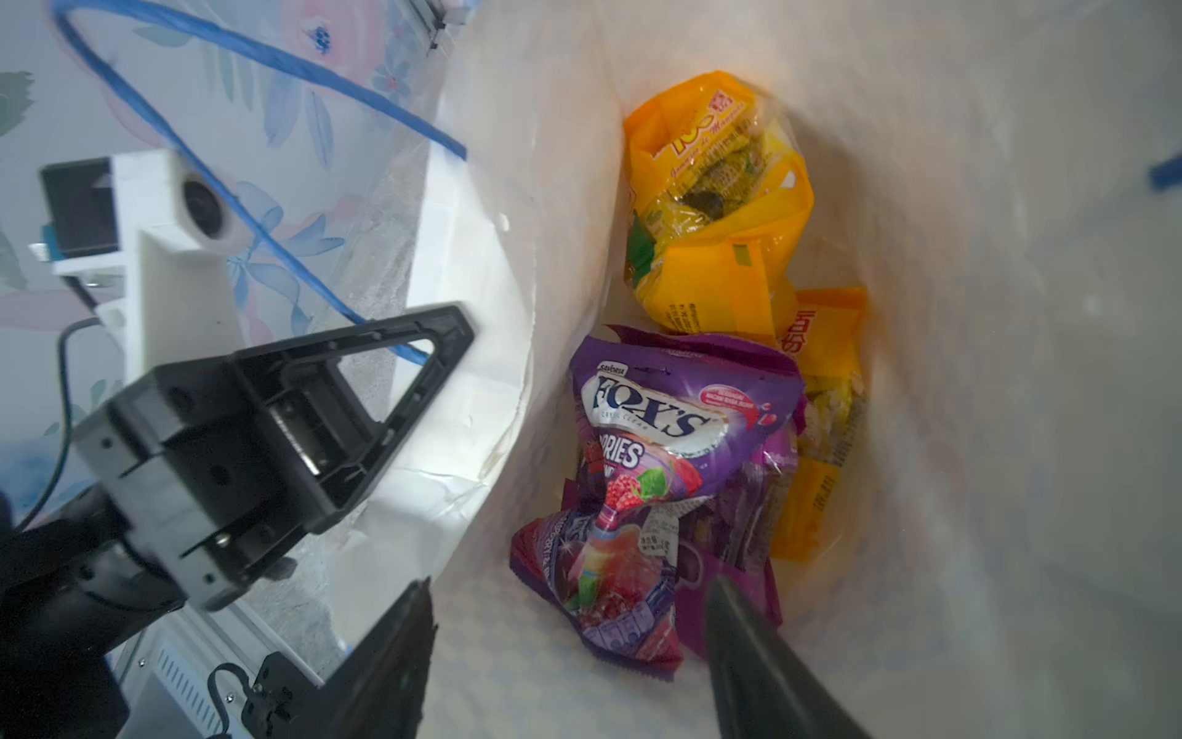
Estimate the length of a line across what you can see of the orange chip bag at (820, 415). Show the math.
Real size ≈ 15.2 cm
Edges: (814, 553), (826, 290)
Size in the image = √((826 − 814)² + (553 − 290)²) = 263 px
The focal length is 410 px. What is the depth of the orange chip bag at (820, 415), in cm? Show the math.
Distance from the camera = focal length × real size ÷ size in the image = 410 × 15.2 ÷ 263 = 23.7 cm
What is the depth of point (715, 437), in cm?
17.9
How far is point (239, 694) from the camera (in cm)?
44.1
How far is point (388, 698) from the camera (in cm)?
7.0
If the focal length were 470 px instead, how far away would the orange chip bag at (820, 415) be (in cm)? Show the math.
Distance from the camera = focal length × real size ÷ size in the image = 470 × 15.2 ÷ 263 = 27.2 cm
